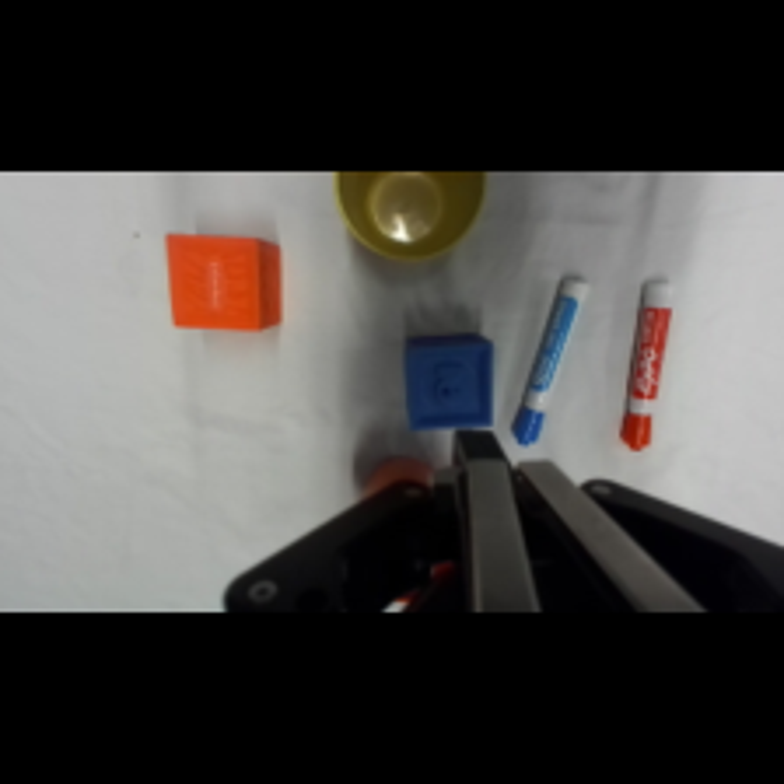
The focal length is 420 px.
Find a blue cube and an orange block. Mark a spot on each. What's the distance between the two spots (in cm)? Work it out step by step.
Blue cube: at (446, 379), depth ≈ 28.2 cm
Orange block: at (215, 281), depth ≈ 26.5 cm
Gap across the image ≈ 15.9 cm
Depth gap = 28.2 - 26.5 = 1.7 cm
Distance = sqrt(gap across the image^2 + depth gap^2) = sqrt(15.9^2 + 1.7^2) = 16.0 cm
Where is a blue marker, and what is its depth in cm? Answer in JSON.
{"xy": [572, 292], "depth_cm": 30.4}
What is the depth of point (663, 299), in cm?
30.5
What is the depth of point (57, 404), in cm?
33.6
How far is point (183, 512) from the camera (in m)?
0.358
